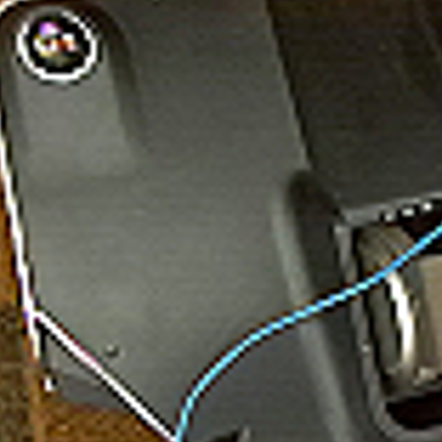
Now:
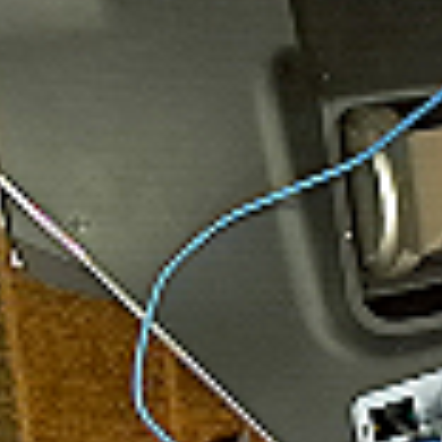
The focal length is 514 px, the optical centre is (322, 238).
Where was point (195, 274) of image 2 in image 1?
[223, 392]
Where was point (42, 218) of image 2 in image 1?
[77, 349]
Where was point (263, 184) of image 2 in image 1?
[285, 303]
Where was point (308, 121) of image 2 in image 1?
[324, 240]
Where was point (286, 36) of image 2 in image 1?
[298, 161]
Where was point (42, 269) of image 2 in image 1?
[75, 394]
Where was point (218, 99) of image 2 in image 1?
[238, 224]
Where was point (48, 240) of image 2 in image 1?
[82, 370]
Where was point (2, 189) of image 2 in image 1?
[42, 325]
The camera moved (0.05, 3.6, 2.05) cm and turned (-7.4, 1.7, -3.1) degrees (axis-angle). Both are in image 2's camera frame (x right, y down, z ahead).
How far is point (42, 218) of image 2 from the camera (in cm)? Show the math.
In image 1: (77, 349)
Lens distortion: small
Without the rotation = (77, 349) rotated by (7.4, -1.7, 3.1) degrees = (59, 269)
Disparity in y = 269 - 218 = 51 px
Pixels from centre = 269 - 238 = 31 px
Depth = (focal length * move down - pixels from centre * move ahead) / disparity = (514 * 3.6 - 31 * 2.05) / 51 = (1850.4 - 63.55) / 51 = 1786.85 / 51 = 35.0 cm
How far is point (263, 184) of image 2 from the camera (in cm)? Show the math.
In image 1: (285, 303)
Lens distortion: small
Without the rotation = (285, 303) rotated by (7.4, -1.7, 3.1) degrees = (268, 234)
Disparity in y = 234 - 184 = 50 px
Pixels from centre = 234 - 238 = -4 px
Depth = (focal length * move down - pixels from centre * move ahead) / disparity = (514 * 3.6 - (-4) * 2.05) / 50 = (1850.4 - (-8.2)) / 50 = 1858.6 / 50 = 37.2 cm
